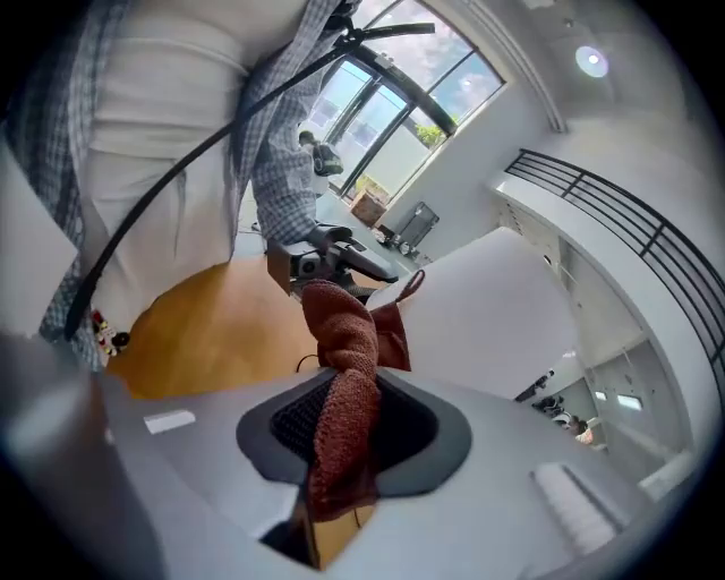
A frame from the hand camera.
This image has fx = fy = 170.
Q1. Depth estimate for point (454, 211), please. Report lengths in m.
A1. 3.389

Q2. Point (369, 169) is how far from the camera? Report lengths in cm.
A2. 315.6

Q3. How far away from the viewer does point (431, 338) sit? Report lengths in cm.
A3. 12.7

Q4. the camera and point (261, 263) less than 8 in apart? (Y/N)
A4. N

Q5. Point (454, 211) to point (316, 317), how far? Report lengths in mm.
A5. 4286

